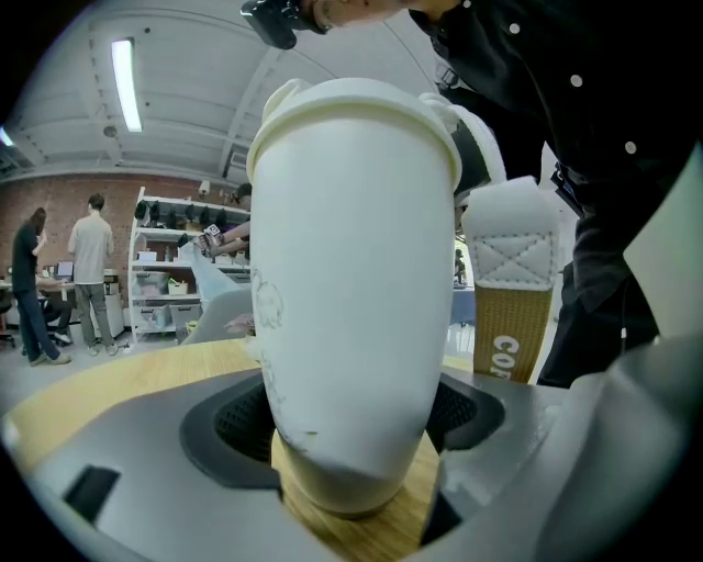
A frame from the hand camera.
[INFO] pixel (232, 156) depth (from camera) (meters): 1.80
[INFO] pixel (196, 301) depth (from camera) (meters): 1.80
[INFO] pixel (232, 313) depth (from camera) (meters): 0.55
